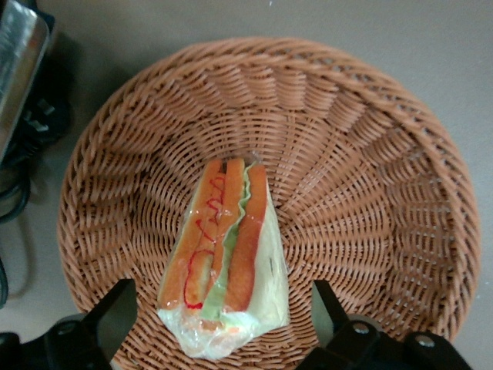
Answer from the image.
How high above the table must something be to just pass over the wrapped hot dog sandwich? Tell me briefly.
Its top is 131 millimetres up.

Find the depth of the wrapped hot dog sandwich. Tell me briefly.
The wrapped hot dog sandwich sits about 139 millimetres away.

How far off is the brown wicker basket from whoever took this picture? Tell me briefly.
Around 232 millimetres.

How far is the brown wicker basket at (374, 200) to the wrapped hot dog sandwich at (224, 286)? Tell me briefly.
It comes to 148 millimetres.

